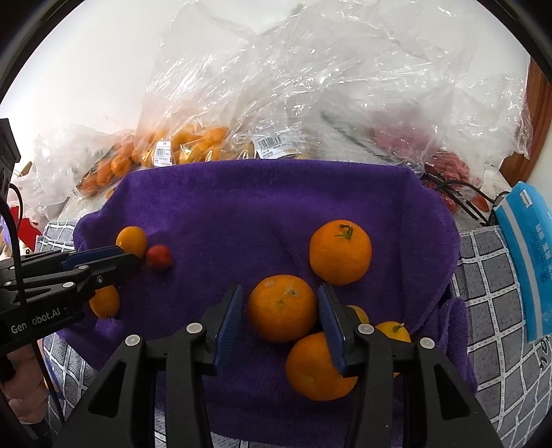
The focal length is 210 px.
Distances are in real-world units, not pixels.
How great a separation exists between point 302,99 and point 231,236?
140 millimetres

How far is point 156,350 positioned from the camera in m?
0.06

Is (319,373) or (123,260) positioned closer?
(319,373)

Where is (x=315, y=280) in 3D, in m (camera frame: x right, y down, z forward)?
(0.025, 0.032, 0.146)

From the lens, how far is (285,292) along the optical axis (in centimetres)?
11.1

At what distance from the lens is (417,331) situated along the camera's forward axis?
0.10 meters

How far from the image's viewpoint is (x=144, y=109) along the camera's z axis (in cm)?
22.3

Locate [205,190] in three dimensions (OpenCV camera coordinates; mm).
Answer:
(-75, -45, 204)

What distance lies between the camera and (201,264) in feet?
0.54

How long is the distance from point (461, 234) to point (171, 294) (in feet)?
0.88

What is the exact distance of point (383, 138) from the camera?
6.75 inches

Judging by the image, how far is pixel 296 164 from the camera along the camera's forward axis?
0.596 feet

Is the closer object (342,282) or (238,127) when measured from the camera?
(342,282)

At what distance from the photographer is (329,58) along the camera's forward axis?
0.13m

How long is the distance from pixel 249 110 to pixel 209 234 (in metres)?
0.14

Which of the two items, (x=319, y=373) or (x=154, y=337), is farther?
(x=154, y=337)

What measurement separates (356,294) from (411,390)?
0.09 metres
